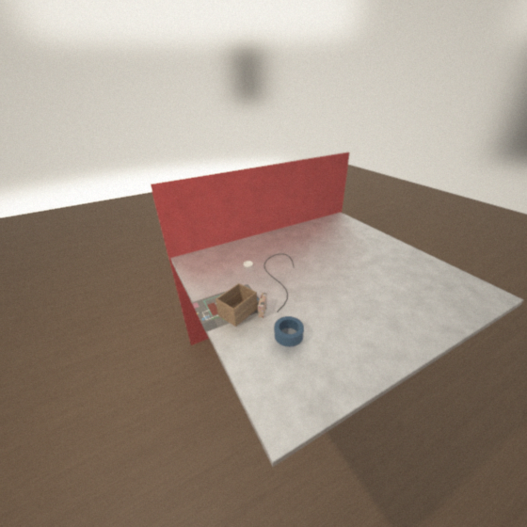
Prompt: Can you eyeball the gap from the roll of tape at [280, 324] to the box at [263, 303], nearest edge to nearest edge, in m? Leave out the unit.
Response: 0.082

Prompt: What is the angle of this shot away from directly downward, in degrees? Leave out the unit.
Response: 57

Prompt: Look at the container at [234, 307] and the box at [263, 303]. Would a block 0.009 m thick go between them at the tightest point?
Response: yes

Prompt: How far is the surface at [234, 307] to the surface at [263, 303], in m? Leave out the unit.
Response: 0.149

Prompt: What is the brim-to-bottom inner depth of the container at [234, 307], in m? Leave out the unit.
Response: 0.090

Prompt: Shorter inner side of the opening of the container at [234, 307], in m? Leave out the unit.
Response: 0.096

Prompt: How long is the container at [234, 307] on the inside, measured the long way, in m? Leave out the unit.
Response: 0.129

